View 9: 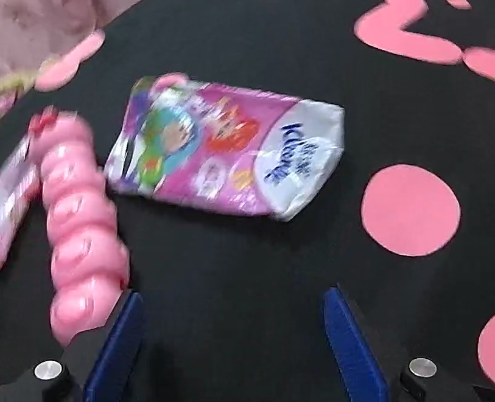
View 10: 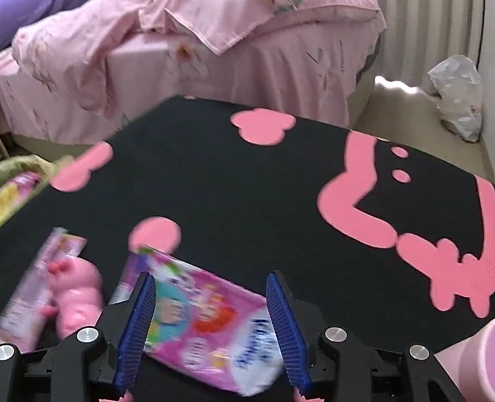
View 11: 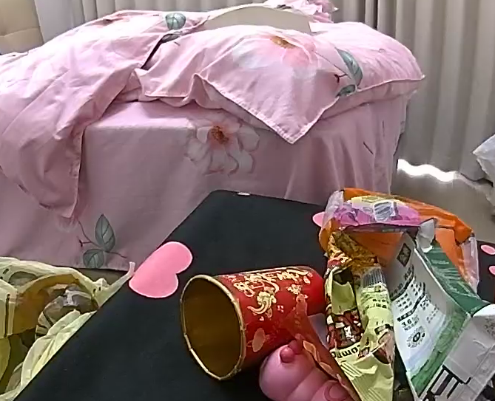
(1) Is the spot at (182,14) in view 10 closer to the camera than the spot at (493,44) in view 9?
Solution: no
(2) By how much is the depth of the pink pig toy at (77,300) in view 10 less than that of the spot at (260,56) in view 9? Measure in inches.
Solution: 3.4 inches
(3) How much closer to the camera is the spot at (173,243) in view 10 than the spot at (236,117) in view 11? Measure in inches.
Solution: 16.0 inches
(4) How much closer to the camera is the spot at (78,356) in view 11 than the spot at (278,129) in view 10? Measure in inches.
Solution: 1.9 inches
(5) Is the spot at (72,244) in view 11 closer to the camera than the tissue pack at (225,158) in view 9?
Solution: no
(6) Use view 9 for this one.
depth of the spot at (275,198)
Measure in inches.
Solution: 5.7 inches
